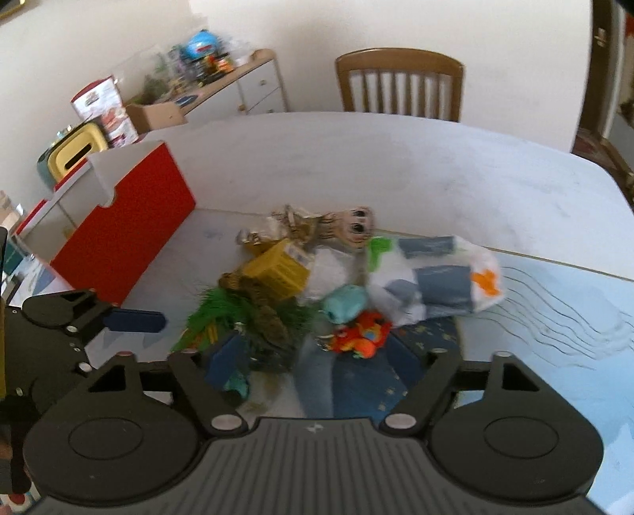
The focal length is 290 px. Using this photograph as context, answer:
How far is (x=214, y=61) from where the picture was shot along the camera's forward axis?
0.864m

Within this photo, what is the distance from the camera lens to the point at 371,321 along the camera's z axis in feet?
0.738

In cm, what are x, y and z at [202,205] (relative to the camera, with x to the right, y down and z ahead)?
(-15.7, -8.2, 38.9)

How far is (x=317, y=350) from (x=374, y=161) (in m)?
0.270

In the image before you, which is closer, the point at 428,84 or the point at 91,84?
the point at 91,84

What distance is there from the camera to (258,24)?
89.5 cm

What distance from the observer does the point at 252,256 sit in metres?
0.310

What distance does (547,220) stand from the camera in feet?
0.878

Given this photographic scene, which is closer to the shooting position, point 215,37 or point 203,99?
point 203,99

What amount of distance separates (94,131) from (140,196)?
521 mm

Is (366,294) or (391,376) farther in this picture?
(366,294)

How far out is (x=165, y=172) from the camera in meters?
0.328

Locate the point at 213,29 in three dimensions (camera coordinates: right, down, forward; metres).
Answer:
(-0.443, -1.029, 0.939)

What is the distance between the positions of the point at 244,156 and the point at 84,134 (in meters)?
0.502

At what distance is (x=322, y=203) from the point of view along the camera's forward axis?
344mm

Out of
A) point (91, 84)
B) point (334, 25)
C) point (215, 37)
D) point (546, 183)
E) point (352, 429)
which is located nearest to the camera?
point (352, 429)

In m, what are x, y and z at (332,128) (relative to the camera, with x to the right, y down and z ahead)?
(0.029, -0.228, 0.463)

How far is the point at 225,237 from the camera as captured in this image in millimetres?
336

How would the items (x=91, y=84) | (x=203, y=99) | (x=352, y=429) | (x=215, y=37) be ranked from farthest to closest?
1. (x=215, y=37)
2. (x=203, y=99)
3. (x=91, y=84)
4. (x=352, y=429)

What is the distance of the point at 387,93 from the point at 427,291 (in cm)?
97.7

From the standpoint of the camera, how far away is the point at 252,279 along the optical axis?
22.2 cm

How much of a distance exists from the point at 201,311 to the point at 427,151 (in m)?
0.356

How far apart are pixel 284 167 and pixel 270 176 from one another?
2.5 cm
